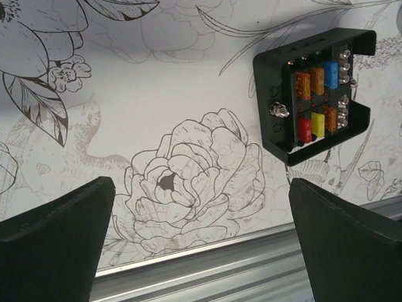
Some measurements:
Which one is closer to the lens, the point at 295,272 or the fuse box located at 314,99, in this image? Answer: the fuse box located at 314,99
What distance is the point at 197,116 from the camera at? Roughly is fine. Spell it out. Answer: twenty-two centimetres
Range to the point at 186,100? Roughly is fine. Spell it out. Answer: twenty-two centimetres
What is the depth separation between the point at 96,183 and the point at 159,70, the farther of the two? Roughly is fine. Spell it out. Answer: seven centimetres
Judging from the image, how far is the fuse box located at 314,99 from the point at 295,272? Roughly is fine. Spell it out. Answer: twenty-three centimetres
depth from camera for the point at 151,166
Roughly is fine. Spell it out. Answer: twenty-three centimetres
